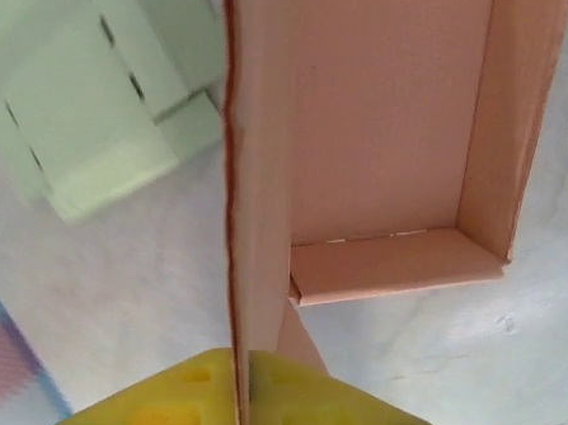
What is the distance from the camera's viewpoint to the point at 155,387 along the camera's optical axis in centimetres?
7.5

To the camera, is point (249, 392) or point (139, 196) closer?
point (249, 392)

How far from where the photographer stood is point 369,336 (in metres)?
0.373

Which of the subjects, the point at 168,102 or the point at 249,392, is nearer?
the point at 249,392

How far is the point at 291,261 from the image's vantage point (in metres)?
0.240

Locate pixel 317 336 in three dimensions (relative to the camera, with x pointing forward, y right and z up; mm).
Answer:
(394, 25, -96)

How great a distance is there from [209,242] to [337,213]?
18.4cm

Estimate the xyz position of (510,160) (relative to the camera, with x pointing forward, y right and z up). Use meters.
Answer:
(0.227, 0.098, 0.023)

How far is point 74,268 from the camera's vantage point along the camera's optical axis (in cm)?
49.8

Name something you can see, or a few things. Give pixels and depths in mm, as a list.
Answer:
- box [390,111]: 229 mm

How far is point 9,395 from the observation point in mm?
611

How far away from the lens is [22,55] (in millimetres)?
392

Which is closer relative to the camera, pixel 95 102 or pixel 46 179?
pixel 95 102

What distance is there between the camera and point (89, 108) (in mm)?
376

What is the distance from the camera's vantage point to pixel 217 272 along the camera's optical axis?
0.414 metres

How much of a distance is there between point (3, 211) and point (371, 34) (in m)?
0.467

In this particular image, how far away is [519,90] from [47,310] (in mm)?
519

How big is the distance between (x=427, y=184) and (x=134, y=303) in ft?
1.073
